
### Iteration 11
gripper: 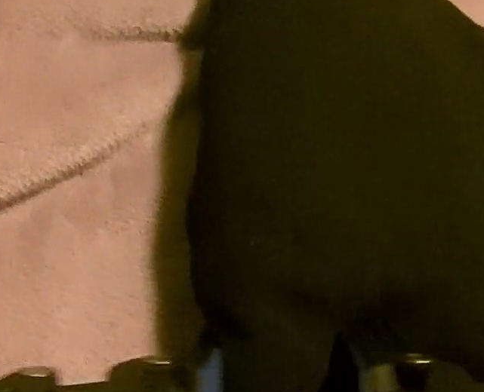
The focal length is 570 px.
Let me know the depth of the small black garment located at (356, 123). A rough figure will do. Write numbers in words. nineteen centimetres
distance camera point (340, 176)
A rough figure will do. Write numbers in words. seventeen centimetres
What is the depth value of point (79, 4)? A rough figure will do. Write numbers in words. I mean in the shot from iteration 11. twenty centimetres
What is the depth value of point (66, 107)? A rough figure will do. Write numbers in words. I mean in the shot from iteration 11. seventeen centimetres

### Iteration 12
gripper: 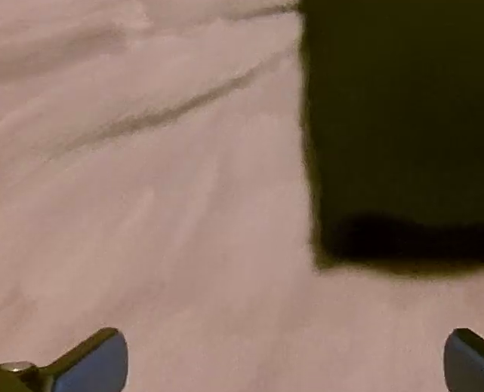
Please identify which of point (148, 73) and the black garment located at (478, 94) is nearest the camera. the black garment located at (478, 94)
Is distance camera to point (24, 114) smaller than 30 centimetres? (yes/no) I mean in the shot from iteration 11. yes
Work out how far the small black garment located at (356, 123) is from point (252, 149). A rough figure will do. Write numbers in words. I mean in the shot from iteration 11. four centimetres
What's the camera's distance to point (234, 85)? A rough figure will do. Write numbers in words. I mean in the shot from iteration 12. twenty-seven centimetres
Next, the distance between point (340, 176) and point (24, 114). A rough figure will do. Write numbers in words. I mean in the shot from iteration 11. ten centimetres
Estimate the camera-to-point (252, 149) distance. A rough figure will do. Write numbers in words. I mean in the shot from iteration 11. seventeen centimetres
